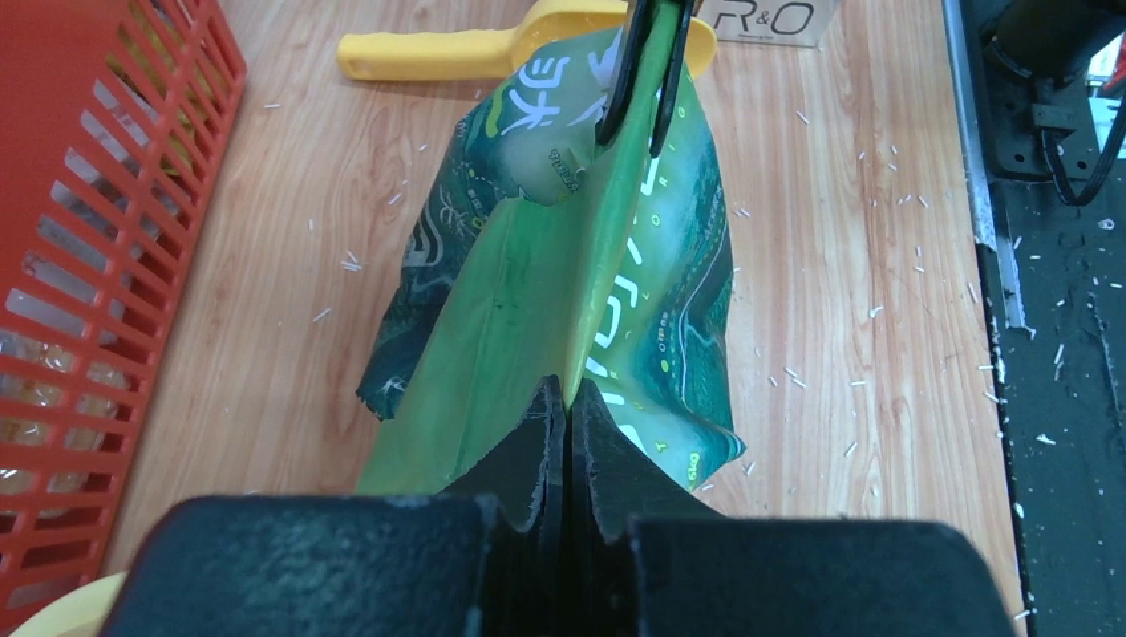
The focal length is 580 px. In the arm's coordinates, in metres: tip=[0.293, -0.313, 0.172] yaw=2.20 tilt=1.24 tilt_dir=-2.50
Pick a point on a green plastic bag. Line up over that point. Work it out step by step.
Green plastic bag: pixel (572, 291)
Going straight down, the gripper lands at: (567, 391)
Error right in the picture ≈ 0.002 m
Error up in the picture ≈ 0.023 m
Picture right, in the arm's axes = (cos(yaw), sin(yaw)) = (cos(2.20), sin(2.20)) = (-0.589, 0.808)
Picture up, in the arm's axes = (-sin(yaw), cos(yaw)) = (-0.808, -0.589)
Move = error right × picture right + error up × picture up = 0.002 × (-0.589, 0.808) + 0.023 × (-0.808, -0.589) = (-0.020, -0.012) m
Goal = tip + move = (0.293, -0.313) + (-0.020, -0.012) = (0.273, -0.325) m
Length of the move = √((-0.020)² + (-0.012)²) = 0.023 m
Lined up already (within 0.02 m)? 0.023 ≥ 0.02, so no
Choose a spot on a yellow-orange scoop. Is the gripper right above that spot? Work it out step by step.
Yellow-orange scoop: pixel (466, 53)
Going straight down, the gripper lands at: (567, 391)
Error right in the picture ≈ -0.065 m
Error up in the picture ≈ 0.237 m
Picture right, in the arm's axes = (cos(yaw), sin(yaw)) = (cos(2.20), sin(2.20)) = (-0.589, 0.808)
Picture up, in the arm's axes = (-sin(yaw), cos(yaw)) = (-0.808, -0.589)
Move = error right × picture right + error up × picture up = -0.065 × (-0.589, 0.808) + 0.237 × (-0.808, -0.589) = (-0.153, -0.192) m
Goal = tip + move = (0.293, -0.313) + (-0.153, -0.192) = (0.140, -0.505) m
Length of the move = √((-0.153)² + (-0.192)²) = 0.246 m
Lined up (within 0.02 m)? 0.246 ≥ 0.02, so no
